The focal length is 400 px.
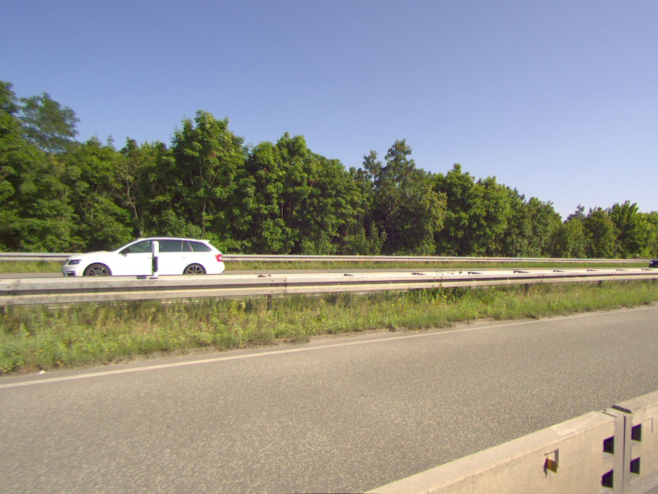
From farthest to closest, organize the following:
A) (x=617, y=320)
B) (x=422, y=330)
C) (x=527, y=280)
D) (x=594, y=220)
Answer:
(x=594, y=220) → (x=527, y=280) → (x=617, y=320) → (x=422, y=330)

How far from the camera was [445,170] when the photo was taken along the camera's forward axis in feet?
122

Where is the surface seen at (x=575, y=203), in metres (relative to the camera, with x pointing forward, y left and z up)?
(64.33, -39.61, 6.63)

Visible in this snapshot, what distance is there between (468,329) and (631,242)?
62.4 meters

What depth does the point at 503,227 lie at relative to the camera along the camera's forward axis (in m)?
39.1

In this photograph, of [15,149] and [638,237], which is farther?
[638,237]

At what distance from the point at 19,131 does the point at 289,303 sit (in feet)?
77.7

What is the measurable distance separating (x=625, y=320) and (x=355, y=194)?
927 inches

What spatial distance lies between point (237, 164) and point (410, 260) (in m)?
12.9

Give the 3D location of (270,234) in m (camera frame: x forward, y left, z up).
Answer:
(26.66, 3.83, 0.80)

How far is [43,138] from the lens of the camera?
2455cm

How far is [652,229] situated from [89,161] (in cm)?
7387

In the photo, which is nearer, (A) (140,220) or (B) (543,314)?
(B) (543,314)

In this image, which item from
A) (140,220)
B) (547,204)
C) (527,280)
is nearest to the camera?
(527,280)

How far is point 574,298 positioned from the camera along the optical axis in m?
10.7

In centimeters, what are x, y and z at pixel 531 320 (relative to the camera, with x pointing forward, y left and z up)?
(849, -429, -150)

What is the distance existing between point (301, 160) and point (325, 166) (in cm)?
238

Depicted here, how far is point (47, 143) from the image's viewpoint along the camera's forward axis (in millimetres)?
25065

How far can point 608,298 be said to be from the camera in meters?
11.4

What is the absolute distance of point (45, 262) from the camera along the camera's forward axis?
17.4 metres

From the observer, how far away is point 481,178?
3683 cm

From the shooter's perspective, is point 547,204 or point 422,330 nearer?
point 422,330

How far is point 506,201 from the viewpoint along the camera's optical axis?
3559 cm
